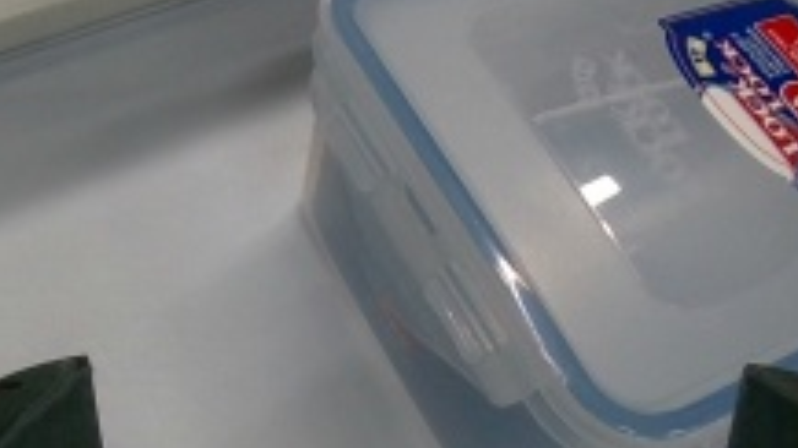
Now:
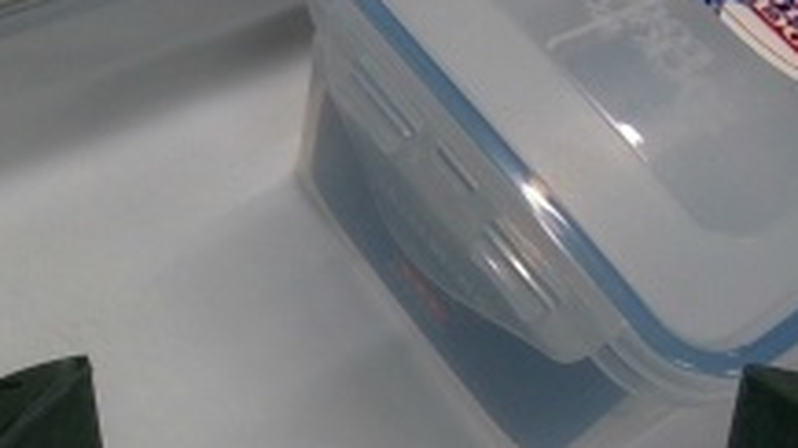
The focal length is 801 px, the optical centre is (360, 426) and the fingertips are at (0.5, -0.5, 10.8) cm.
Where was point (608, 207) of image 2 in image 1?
[558, 262]
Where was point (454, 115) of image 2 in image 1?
[425, 162]
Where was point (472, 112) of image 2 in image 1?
[442, 160]
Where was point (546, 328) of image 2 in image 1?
[485, 370]
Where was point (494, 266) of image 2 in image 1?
[444, 306]
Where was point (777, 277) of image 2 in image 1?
[728, 344]
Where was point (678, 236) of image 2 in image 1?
[625, 299]
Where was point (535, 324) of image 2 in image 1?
[476, 366]
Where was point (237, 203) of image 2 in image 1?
[243, 234]
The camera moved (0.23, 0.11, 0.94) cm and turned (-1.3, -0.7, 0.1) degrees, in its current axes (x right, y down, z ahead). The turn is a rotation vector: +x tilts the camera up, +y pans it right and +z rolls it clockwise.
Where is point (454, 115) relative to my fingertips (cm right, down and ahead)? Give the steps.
Match in image 1: (425, 162)
Lens distortion: small
Corrected for the turn = (425, 162) rotated by (1.3, 0.7, -0.1) degrees = (435, 141)
Disparity in y = 141 − 115 = 26 px
Pixels from centre = 141 − 426 = -285 px
Depth = (focal length × move down − pixels from centre × move ahead) ÷ disparity = (801 × 0.11 − (-285) × 0.94) ÷ 26 = (88.11 − (-267.9)) ÷ 26 = 356.01 ÷ 26 = 13.7 cm
Right of the camera = (x − centre x) × depth ÷ focal length = (454 − 360) × 13.7 ÷ 801 = 1.6 cm
Down from the camera = (y − centre y) × depth ÷ focal length = (115 − 426) × 13.7 ÷ 801 = -5.3 cm
Offset = (right, down, depth) − fingertips = (1.6, -5.3, 13.7) − (0.5, -0.5, 10.8) = (1.1, -4.8, 2.9) cm
If I closed now, would that point be between the fingertips? no
